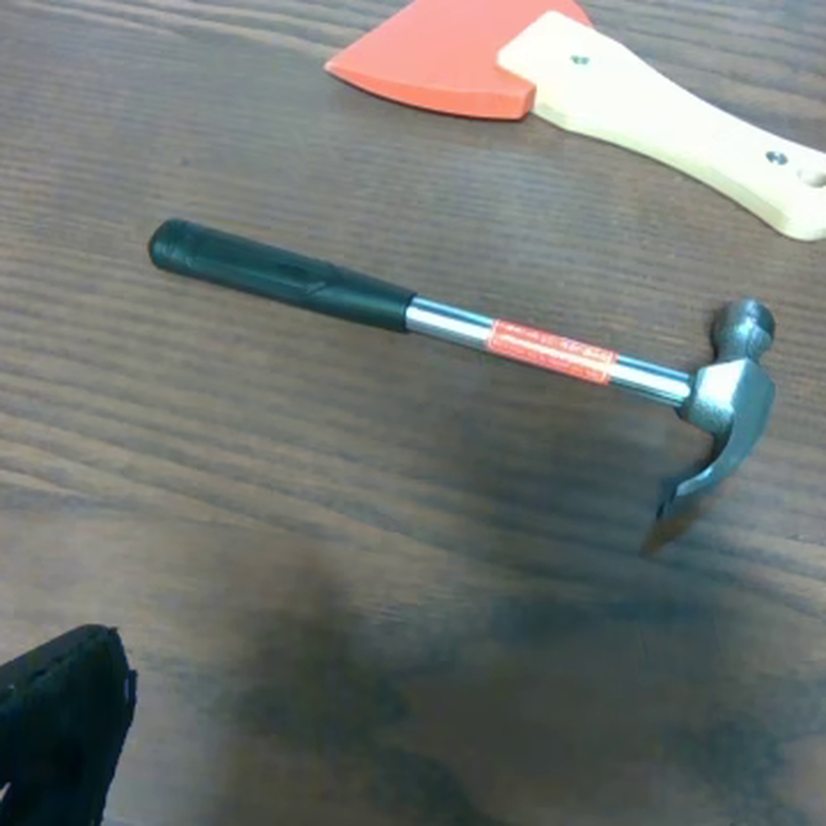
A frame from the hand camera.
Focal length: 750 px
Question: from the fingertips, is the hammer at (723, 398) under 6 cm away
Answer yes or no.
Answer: no

